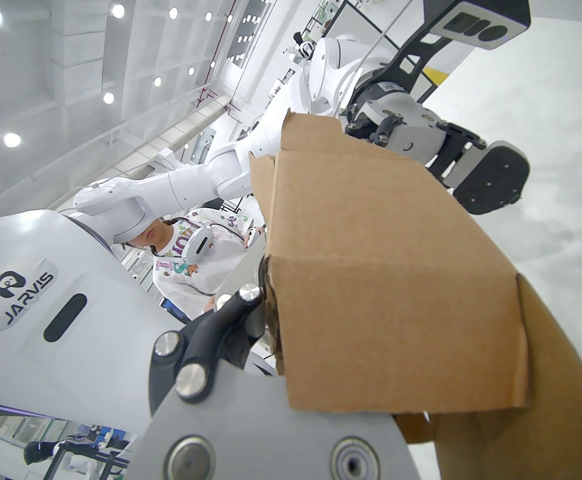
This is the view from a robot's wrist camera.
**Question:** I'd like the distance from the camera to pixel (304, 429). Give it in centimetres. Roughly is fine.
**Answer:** 5

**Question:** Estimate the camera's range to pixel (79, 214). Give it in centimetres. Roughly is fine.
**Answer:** 39

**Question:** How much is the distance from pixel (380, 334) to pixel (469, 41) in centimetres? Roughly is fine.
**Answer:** 22

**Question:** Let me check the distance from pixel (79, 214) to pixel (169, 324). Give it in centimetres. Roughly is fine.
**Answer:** 28

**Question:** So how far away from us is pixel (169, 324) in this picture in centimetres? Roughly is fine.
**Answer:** 42

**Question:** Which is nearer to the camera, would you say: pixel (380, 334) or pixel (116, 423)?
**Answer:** pixel (380, 334)

